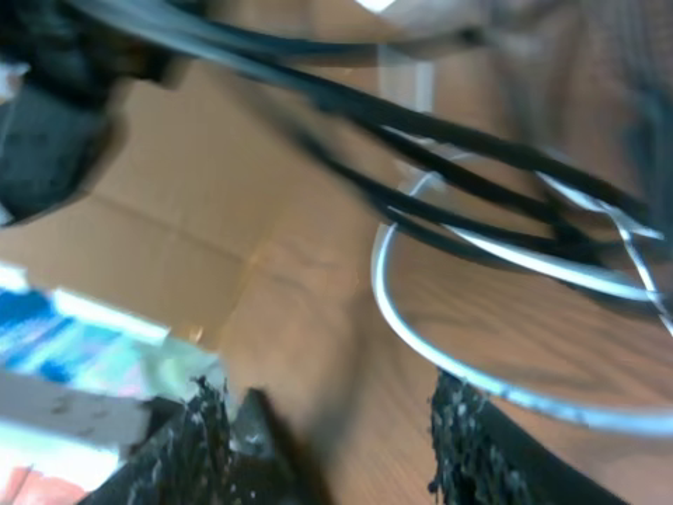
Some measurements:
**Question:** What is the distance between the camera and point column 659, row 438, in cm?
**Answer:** About 21.1 cm.

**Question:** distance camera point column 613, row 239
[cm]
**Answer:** About 27.2 cm.

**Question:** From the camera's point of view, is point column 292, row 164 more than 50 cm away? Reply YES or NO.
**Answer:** YES.

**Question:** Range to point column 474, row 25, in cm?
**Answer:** About 54.3 cm.

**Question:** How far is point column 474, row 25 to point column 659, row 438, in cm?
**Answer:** About 48.5 cm.

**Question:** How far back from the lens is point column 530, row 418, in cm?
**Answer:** About 26.8 cm.

